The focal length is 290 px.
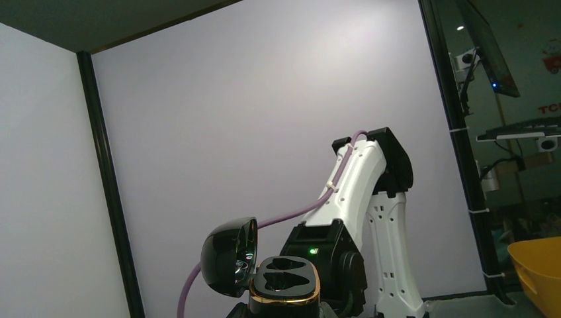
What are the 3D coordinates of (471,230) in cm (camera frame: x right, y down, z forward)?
(47.2, 17.4, 71.4)

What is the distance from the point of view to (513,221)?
0.68 metres

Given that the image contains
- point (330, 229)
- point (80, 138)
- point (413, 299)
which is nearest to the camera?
point (330, 229)

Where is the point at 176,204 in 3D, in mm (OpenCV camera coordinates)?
(-325, 131, 876)

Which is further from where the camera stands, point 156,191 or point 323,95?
point 156,191

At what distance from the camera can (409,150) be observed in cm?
73.9

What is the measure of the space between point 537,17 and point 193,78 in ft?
8.61

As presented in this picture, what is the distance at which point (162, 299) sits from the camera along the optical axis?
88.7 cm

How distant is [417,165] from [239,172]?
480 millimetres

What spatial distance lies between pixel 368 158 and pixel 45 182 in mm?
794

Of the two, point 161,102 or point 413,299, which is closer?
point 413,299

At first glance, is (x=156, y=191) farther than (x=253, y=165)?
Yes

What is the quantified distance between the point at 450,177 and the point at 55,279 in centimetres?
100.6

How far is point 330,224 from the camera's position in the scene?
0.30 meters

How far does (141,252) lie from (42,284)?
0.876ft

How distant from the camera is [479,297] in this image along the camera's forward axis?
696 millimetres

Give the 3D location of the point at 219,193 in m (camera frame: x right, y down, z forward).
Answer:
(-0.187, 0.096, 0.848)

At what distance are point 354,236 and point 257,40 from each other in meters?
0.68

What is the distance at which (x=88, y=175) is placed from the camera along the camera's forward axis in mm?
856

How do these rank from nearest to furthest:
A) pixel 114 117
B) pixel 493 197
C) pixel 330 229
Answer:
1. pixel 330 229
2. pixel 493 197
3. pixel 114 117

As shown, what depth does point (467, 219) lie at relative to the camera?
28.17 inches

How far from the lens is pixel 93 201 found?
0.85m

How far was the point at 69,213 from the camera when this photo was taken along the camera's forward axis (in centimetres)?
76.7
